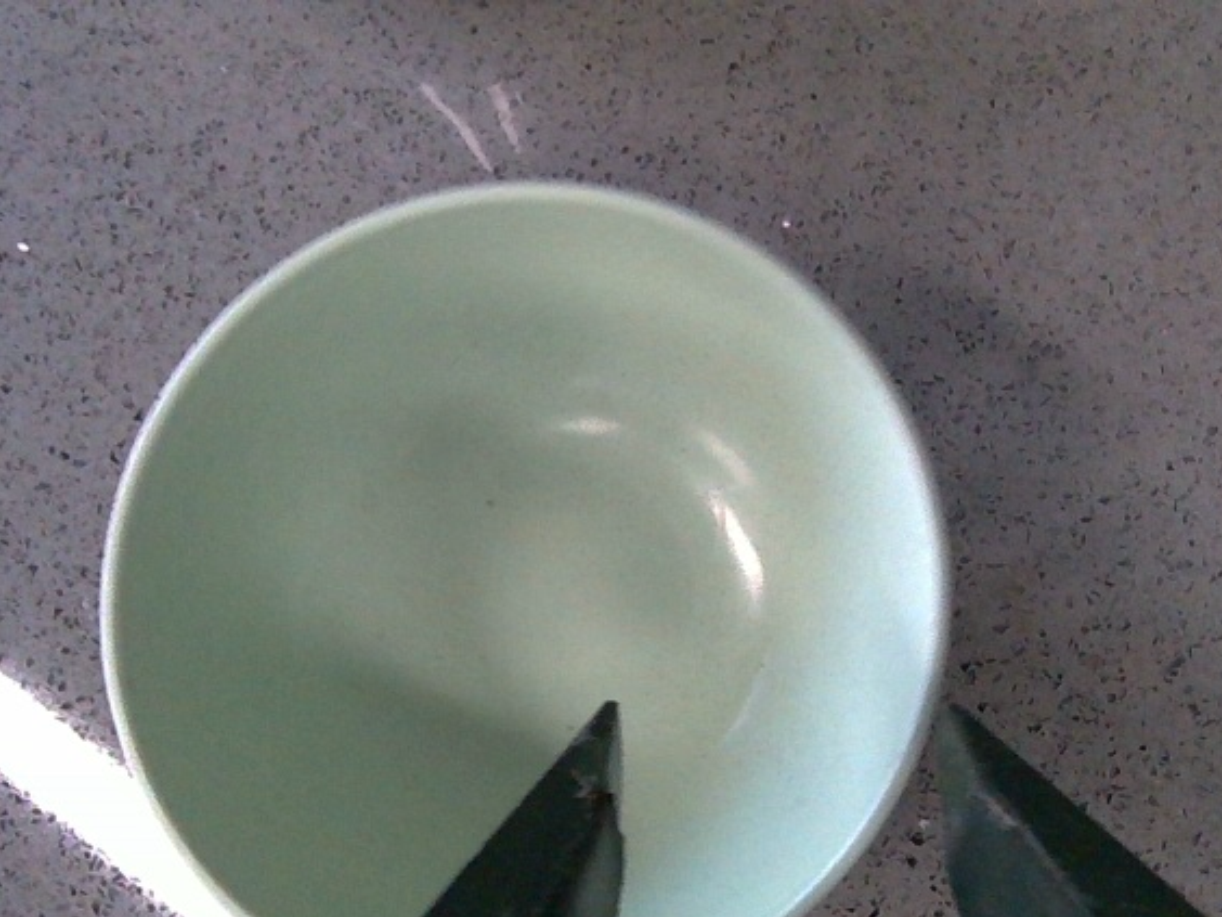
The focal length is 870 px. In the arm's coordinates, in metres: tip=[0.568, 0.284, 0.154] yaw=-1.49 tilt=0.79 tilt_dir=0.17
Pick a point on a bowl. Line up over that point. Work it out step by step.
Bowl: pixel (529, 454)
Spot straight below the gripper: (763, 739)
Gap right in the picture ≈ -0.054 m
Gap up in the picture ≈ 0.065 m
Picture right, in the arm's axes = (cos(yaw), sin(yaw)) = (cos(-1.49), sin(-1.49)) = (0.081, -0.997)
Picture up, in the arm's axes = (-sin(yaw), cos(yaw)) = (0.997, 0.081)
Move = gap right · picture right + gap up · picture up = -0.054 · (0.081, -0.997) + 0.065 · (0.997, 0.081) = (0.060, 0.059) m
Target = tip + move = (0.568, 0.284) + (0.060, 0.059) = (0.628, 0.343) m
Distance to move = √(0.060² + 0.059²) = 0.084 m
Lined up to begin with (within 0.02 m)? 0.084 ≥ 0.02, so no
